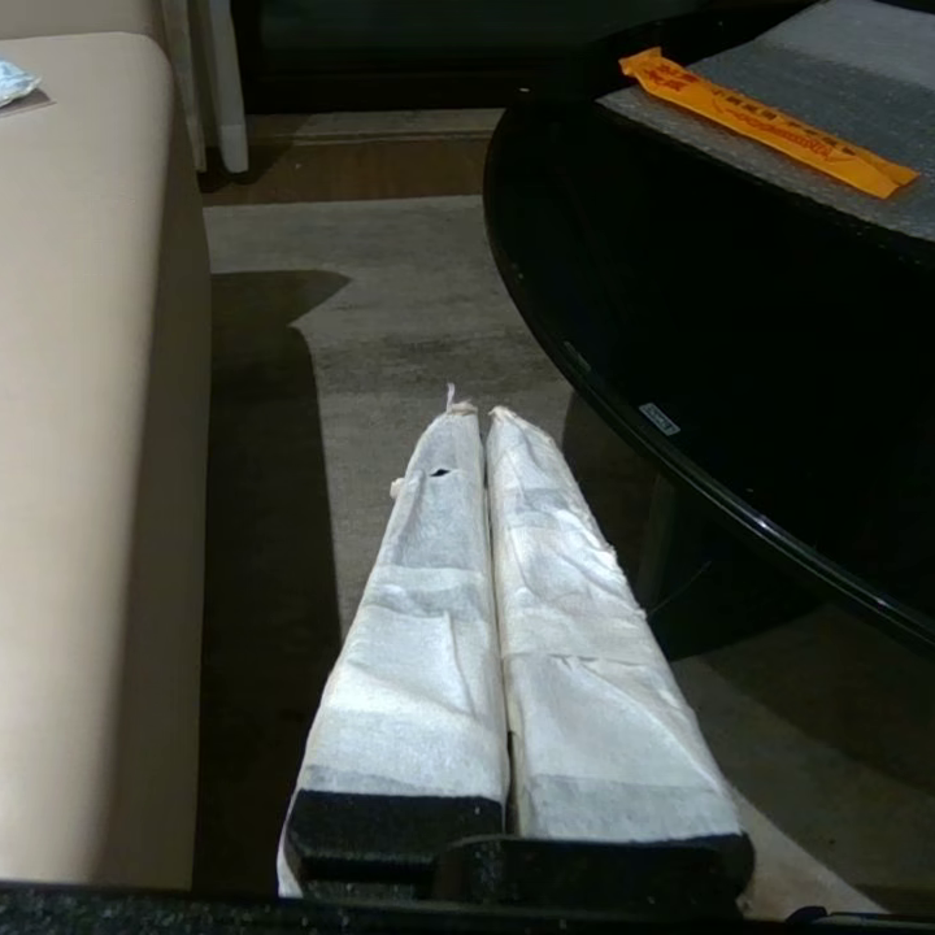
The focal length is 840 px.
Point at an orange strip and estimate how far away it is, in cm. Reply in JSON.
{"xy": [765, 120], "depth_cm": 68.4}
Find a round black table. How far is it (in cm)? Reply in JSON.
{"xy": [739, 518], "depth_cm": 41.6}
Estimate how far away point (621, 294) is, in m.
0.542
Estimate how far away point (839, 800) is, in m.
0.756
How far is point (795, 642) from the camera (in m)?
0.867
